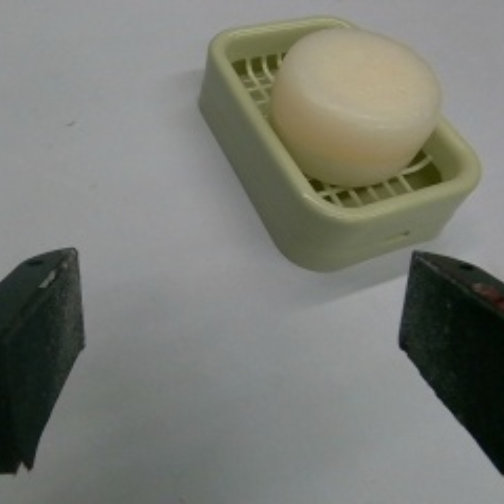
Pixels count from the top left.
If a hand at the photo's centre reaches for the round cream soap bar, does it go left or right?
Right.
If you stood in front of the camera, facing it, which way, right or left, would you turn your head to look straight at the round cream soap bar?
Left.
